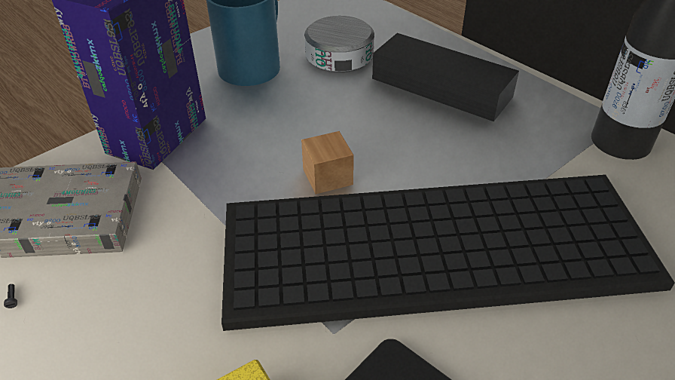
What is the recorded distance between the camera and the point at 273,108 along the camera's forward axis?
0.68 metres

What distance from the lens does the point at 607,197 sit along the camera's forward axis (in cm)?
54.7

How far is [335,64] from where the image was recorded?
71.9 cm

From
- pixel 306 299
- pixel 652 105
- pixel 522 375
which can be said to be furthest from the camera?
pixel 652 105

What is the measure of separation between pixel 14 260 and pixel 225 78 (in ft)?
1.01

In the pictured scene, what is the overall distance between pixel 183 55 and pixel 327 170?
0.18 m

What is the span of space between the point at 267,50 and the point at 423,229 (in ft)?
0.99

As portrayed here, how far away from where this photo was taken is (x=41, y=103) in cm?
215.8

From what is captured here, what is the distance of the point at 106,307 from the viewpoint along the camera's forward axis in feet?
1.59

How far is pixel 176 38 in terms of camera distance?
1.894 ft

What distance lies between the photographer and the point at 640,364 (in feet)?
1.46

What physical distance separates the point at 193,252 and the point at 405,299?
18.9 centimetres

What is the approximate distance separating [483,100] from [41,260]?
18.00 inches

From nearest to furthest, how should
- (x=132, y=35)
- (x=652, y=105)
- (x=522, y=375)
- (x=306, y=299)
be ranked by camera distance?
1. (x=522, y=375)
2. (x=306, y=299)
3. (x=132, y=35)
4. (x=652, y=105)

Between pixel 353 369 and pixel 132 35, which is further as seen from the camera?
pixel 132 35

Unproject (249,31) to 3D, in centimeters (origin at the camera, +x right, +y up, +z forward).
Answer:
(-9.6, 17.4, 66.6)

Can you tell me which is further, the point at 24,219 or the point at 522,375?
the point at 24,219

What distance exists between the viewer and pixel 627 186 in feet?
1.92

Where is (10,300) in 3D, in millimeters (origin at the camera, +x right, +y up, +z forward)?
(-258, -87, 478)

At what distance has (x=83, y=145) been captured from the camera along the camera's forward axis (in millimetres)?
635

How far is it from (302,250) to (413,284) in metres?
0.10

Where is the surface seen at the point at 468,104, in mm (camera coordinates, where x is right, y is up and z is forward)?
(144, 94, 664)

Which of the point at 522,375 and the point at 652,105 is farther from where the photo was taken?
the point at 652,105
